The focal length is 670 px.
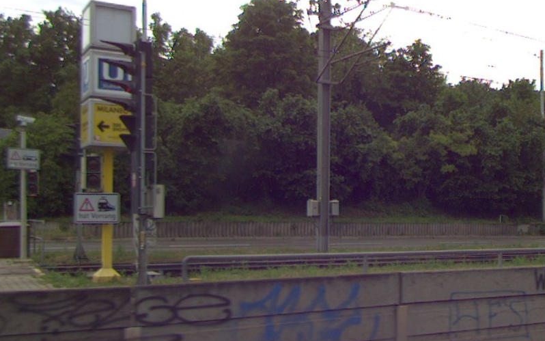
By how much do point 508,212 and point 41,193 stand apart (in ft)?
86.9

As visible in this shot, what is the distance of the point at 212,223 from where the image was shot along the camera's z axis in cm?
2923

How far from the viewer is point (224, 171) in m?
33.2

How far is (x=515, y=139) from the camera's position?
128 ft

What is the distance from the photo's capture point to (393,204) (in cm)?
3566

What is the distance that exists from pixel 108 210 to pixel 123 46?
2.90m

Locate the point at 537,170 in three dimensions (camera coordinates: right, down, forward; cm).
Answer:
(1645, -2, 4038)

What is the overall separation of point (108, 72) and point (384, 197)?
2824 centimetres

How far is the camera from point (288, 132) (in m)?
31.3

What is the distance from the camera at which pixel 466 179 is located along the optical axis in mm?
36704

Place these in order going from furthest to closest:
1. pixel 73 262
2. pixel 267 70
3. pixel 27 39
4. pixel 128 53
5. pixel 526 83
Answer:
pixel 526 83 → pixel 27 39 → pixel 267 70 → pixel 73 262 → pixel 128 53

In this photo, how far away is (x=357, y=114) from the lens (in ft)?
113

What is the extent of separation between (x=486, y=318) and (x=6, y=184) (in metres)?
25.6

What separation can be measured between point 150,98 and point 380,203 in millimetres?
26162

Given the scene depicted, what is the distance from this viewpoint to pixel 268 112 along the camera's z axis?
31.0 meters

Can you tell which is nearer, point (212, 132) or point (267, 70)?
point (212, 132)

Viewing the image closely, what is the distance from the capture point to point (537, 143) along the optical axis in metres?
37.7

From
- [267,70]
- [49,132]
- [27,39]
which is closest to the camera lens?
[49,132]

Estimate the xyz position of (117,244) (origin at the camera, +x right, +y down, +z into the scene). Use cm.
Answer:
(-415, 195, 1871)

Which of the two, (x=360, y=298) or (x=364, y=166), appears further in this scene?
(x=364, y=166)

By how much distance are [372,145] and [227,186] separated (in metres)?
7.34

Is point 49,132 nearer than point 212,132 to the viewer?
Yes

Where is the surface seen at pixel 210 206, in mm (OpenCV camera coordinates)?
(-2787, 1570, 31107)
